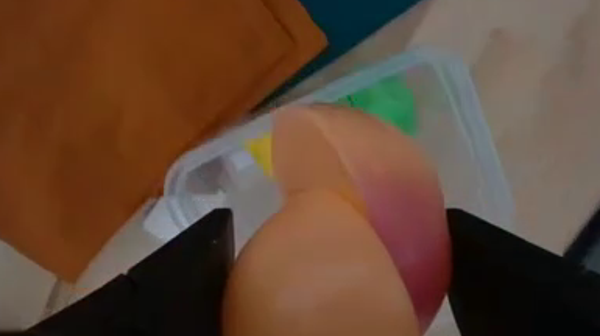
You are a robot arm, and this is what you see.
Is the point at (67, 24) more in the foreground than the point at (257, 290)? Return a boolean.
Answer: false
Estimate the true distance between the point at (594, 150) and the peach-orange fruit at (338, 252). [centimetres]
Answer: The estimated distance from the peach-orange fruit at (338, 252) to the point at (594, 150) is 34.8 cm.
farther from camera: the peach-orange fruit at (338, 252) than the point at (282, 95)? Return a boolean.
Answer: false
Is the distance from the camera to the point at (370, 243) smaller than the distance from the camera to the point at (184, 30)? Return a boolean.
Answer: true
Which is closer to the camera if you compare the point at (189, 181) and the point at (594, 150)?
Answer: Depth-wise, of the point at (189, 181) and the point at (594, 150), the nearer is the point at (189, 181).
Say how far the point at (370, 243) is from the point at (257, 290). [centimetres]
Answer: In the real scene, the point at (370, 243) and the point at (257, 290) are separated by 1.9 cm, point to point.
